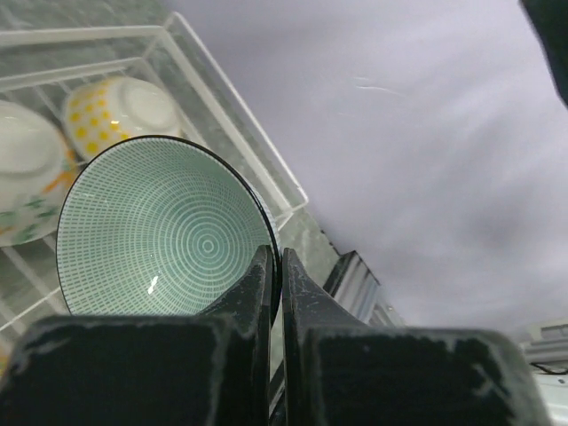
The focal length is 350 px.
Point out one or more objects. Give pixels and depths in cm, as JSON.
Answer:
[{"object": "teal bowl", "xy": [161, 231], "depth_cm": 18.4}]

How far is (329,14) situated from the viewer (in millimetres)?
516

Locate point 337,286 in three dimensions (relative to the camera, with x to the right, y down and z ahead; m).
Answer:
(0.100, 0.129, 0.634)

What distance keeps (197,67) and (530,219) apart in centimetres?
59.8

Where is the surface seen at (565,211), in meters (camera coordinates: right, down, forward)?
(0.420, -0.006, 0.509)

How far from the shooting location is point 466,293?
0.64 metres

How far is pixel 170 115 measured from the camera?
0.36 m

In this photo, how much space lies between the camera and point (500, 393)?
30 mm

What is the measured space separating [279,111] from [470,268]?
0.44m

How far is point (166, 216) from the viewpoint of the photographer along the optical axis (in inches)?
7.08

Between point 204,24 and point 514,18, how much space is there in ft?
1.54

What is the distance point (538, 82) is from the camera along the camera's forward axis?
0.45 metres

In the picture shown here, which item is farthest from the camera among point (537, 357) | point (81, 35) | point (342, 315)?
point (537, 357)

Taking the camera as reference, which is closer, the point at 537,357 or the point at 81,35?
the point at 81,35

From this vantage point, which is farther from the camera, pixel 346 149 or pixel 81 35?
pixel 346 149

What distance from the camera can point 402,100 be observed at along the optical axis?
0.53 meters

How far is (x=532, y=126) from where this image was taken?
1.564 ft

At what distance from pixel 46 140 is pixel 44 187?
3.7cm
